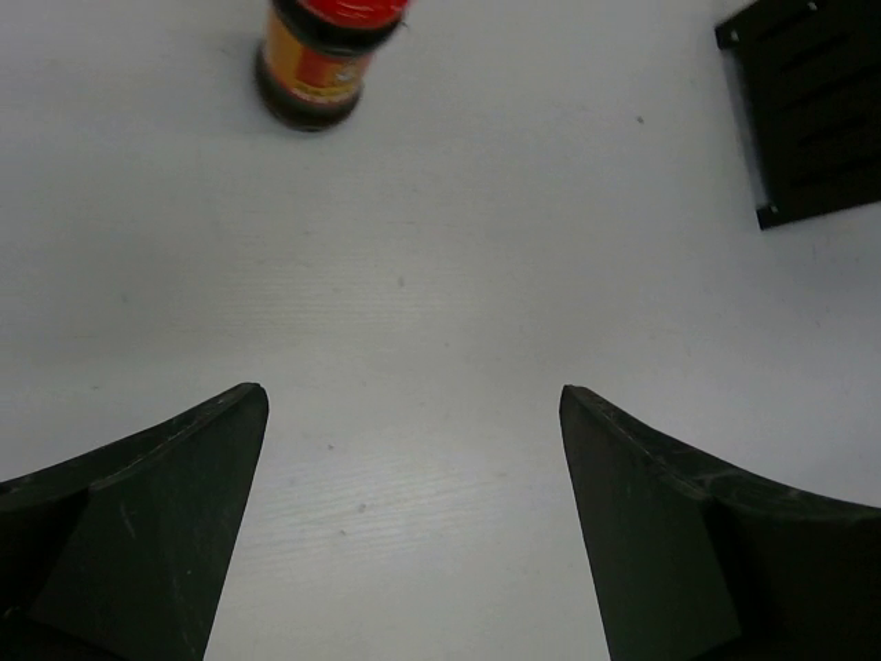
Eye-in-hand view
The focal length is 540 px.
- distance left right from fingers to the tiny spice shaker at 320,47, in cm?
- For the tiny spice shaker at 320,47: 4.7 centimetres to the left.
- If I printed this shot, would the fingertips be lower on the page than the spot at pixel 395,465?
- No.
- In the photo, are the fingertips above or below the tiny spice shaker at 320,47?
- The fingertips appear below the tiny spice shaker at 320,47 in the photo.
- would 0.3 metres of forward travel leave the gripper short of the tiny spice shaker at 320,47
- no
